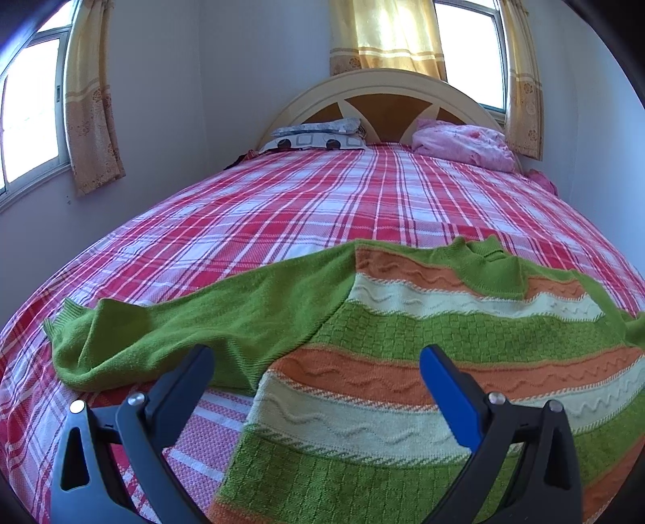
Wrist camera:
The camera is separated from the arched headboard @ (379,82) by 1074 millimetres.
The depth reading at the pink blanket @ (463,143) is 863 millimetres.
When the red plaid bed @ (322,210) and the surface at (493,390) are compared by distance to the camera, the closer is the surface at (493,390).
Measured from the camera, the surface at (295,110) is 1307 millimetres away.
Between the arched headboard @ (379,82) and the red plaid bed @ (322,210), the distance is 1278 millimetres.
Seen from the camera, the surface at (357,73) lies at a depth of 1076 millimetres.
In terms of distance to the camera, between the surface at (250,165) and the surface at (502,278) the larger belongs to the surface at (250,165).
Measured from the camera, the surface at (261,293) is 213 millimetres away.
